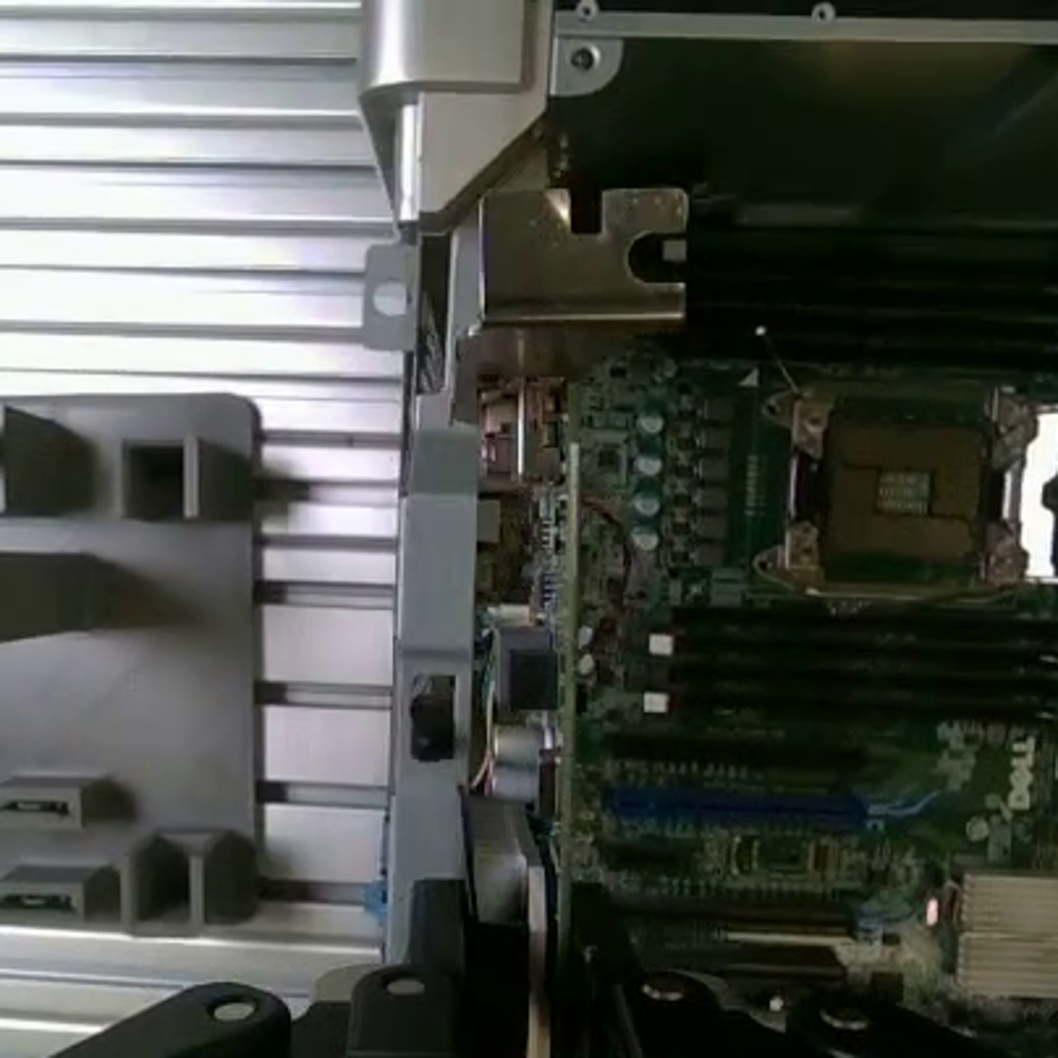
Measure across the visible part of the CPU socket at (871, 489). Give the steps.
Actual span ≈ 7.7 cm
Edges: (789, 487), (1014, 495)
Apparent span = √((1014 - 789)² + (495 - 487)²) = 225 px
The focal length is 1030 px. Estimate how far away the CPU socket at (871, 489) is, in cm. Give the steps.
Depth = focal length · actual span / apparent span = 1030 · 7.7 / 225 = 35.2 cm
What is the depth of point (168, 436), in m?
0.397
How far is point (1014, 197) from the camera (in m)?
0.329
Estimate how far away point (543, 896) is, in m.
0.137
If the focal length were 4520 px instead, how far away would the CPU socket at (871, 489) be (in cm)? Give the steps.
Depth = focal length · actual span / apparent span = 4520 · 7.7 / 225 = 154.7 cm
